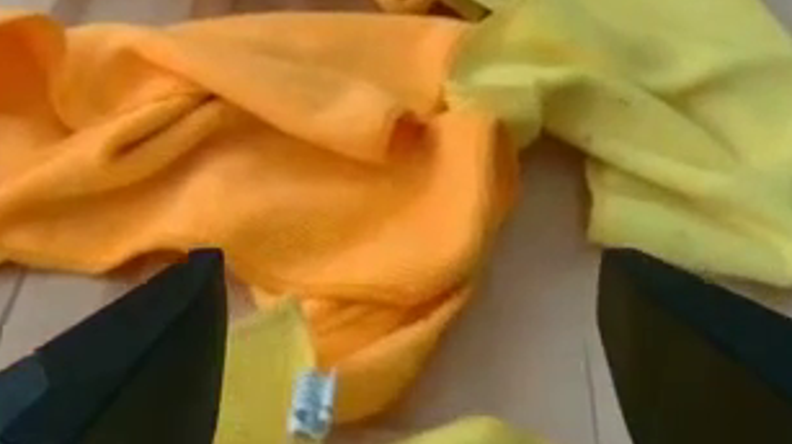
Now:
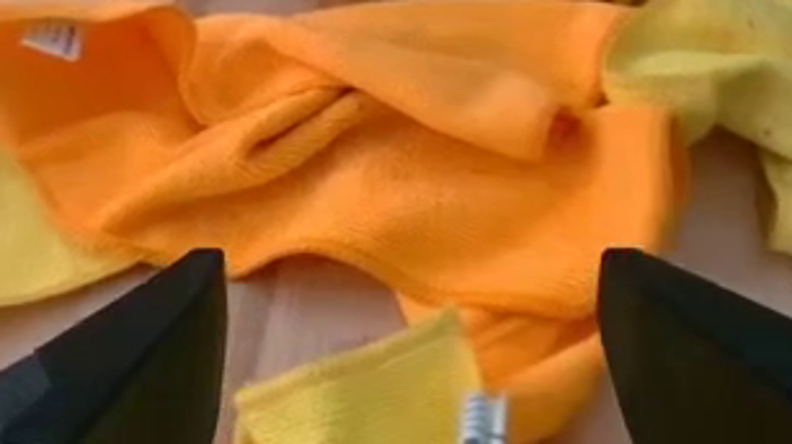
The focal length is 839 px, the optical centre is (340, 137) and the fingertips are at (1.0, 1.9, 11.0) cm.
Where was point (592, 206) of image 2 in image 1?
[429, 204]
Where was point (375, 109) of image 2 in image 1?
[235, 115]
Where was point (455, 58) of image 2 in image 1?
[313, 68]
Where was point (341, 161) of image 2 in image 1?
[202, 163]
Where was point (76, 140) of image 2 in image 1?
out of view
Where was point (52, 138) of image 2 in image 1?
out of view
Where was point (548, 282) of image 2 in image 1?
[389, 272]
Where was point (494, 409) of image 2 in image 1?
[324, 384]
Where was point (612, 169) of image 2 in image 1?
[449, 170]
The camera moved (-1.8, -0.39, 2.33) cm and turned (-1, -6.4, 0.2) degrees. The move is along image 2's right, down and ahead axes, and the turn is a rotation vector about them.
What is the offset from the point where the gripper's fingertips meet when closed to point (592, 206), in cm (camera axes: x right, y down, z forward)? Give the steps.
In image 1: (429, 204)
Lens distortion: small
Without the rotation = (429, 204) rotated by (1, 6.4, -0.2) degrees = (525, 190)
Parallax in x = 525 − 592 = -67 px
Pixels from centre = 525 − 340 = 185 px
Depth = (focal length × move right − pixels from centre × move ahead) / parallax = (839 × (-1.8) − 185 × 2.33) / (-67) = (-1510.2 − 431.05) / (-67) = -1941.25 / (-67) = 29.0 cm
Right of the camera = (x − centre x) × depth / focal length = (592 − 340) × 29.0 / 839 = 8.7 cm
Down from the camera = (y − centre y) × depth / focal length = (206 − 137) × 29.0 / 839 = 2.4 cm
From the fingertips = (right, down, depth) − fingertips = (8.7, 2.4, 29.0) − (1.0, 1.9, 11.0) = (7.7, 0.5, 18.0) cm
Between the fingers? no
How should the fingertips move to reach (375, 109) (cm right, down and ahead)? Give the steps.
In image 1: (235, 115)
Lens distortion: small
Without the rotation = (235, 115) rotated by (1, 6.4, -0.2) degrees = (329, 101)
Parallax in x = 329 − 375 = -46 px
Pixels from centre = 329 − 340 = -11 px
Depth = (focal length × move right − pixels from centre × move ahead) / parallax = (839 × (-1.8) − (-11) × 2.33) / (-46) = (-1510.2 − (-25.63)) / (-46) = -1484.57 / (-46) = 32.3 cm
Right of the camera = (x − centre x) × depth / focal length = (375 − 340) × 32.3 / 839 = 1.3 cm
Down from the camera = (y − centre y) × depth / focal length = (109 − 137) × 32.3 / 839 = -1.1 cm
From the fingertips = (right, down, depth) − fingertips = (1.3, -1.1, 32.3) − (1.0, 1.9, 11.0) = (0.3, -3.0, 21.3) cm
Between the fingers? no
